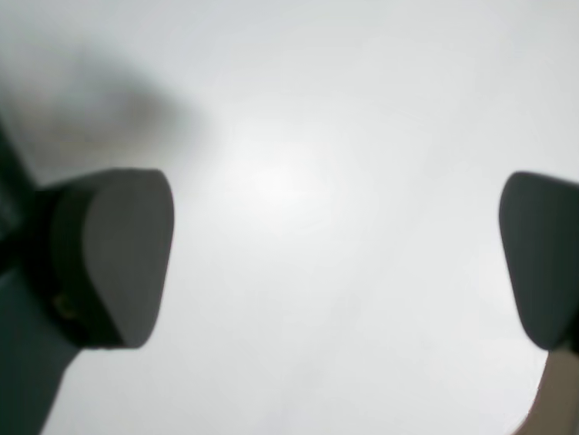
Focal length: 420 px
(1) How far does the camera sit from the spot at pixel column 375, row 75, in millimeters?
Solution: 225 mm
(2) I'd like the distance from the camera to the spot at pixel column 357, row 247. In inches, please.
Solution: 9.7 in
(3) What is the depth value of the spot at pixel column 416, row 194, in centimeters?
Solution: 25.9 cm
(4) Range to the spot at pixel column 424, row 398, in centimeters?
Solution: 30.6 cm
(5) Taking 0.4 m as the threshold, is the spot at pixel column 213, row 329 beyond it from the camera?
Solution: no
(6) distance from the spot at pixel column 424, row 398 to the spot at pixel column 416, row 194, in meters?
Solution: 0.158 m
